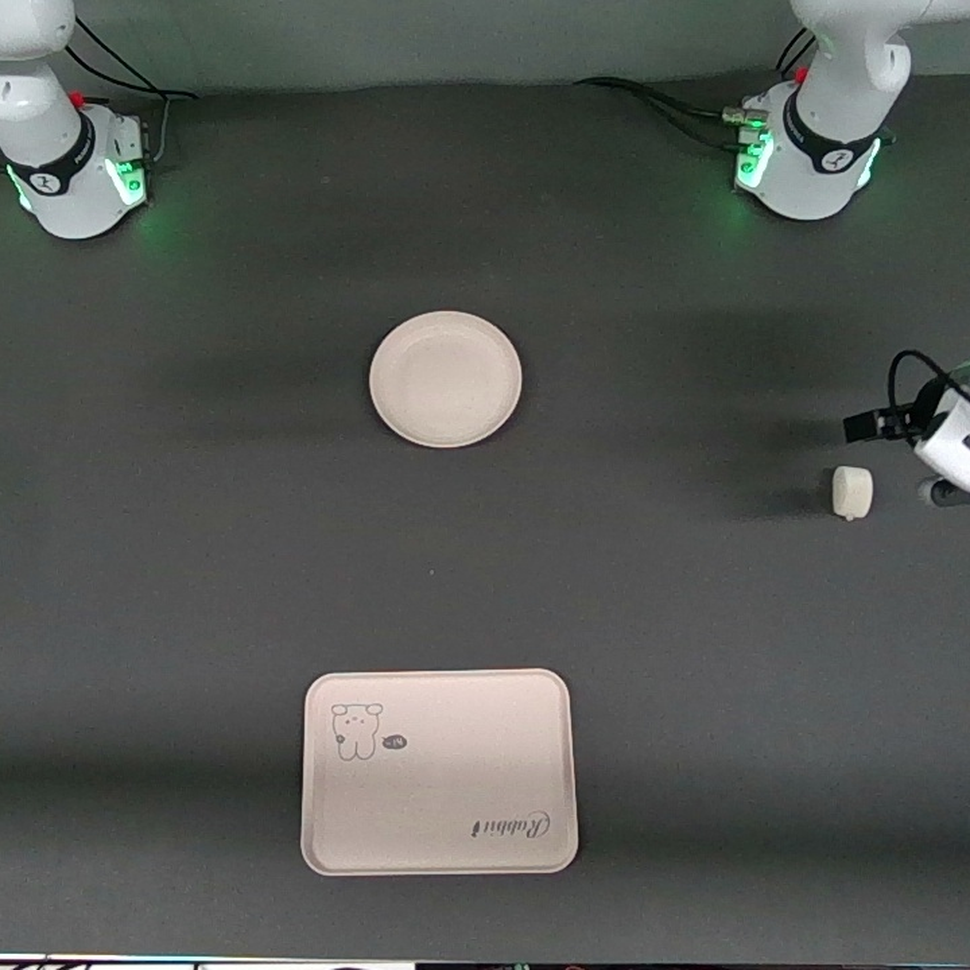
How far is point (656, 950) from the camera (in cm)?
92.2
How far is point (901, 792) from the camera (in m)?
0.963
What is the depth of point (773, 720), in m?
0.997
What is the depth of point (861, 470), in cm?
106.2
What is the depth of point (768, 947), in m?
0.919
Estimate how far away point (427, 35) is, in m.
1.262
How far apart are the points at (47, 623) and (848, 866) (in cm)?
95.3
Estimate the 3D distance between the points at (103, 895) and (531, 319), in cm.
86.8
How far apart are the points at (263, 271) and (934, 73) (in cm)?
103.4
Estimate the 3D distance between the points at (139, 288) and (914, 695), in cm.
111.1
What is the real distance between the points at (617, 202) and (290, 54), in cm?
53.1
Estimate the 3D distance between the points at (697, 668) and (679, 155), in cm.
73.9
